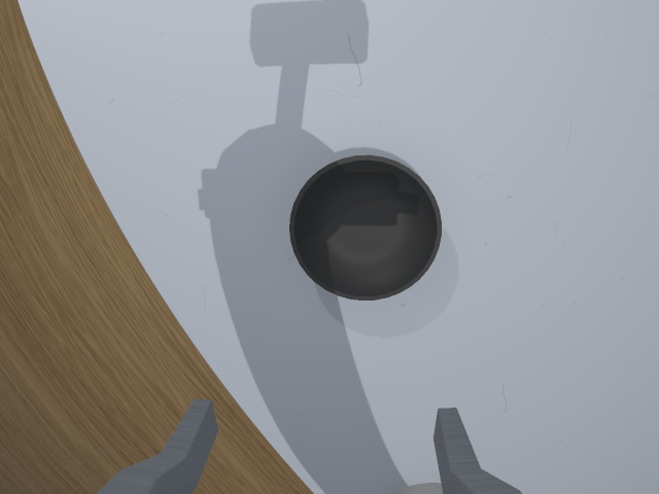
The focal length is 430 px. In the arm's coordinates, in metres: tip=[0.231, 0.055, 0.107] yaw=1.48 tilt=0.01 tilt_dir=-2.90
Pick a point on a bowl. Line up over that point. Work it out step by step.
Bowl: at (366, 227)
Where the gripper would land: (348, 227)
Error right in the image ≈ 0.011 m
Error up in the image ≈ 0.000 m
Image right, in the arm's axes = (cos(yaw), sin(yaw)) = (cos(1.48), sin(1.48)) = (0.091, 0.996)
Image up, in the arm's axes = (-sin(yaw), cos(yaw)) = (-0.996, 0.091)
Move = error right · image right + error up · image up = 0.011 · (0.091, 0.996) + 0.000 · (-0.996, 0.091) = (0.001, 0.011) m
Goal = tip + move = (0.231, 0.055) + (0.001, 0.011) = (0.232, 0.066) m
Distance to move = √(0.001² + 0.011²) = 0.011 m
Already lined up (within 0.02 m)? 0.011 < 0.02, so yes
